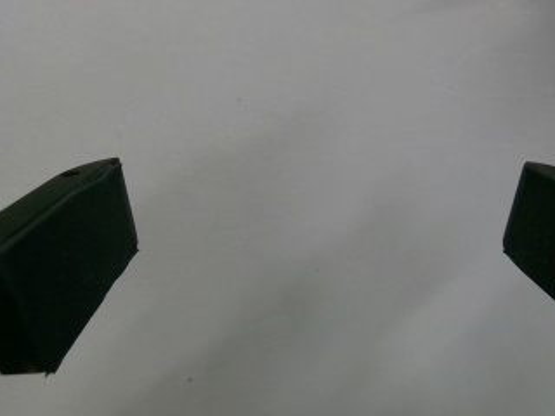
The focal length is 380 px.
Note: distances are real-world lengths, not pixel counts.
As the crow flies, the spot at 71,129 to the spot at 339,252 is 152 mm.
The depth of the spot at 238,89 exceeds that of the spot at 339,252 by 46 mm.
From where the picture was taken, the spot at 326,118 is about 193 mm away.
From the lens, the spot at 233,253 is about 165 mm away.
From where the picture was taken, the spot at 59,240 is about 67 mm away.
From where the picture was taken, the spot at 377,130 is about 188 mm away.
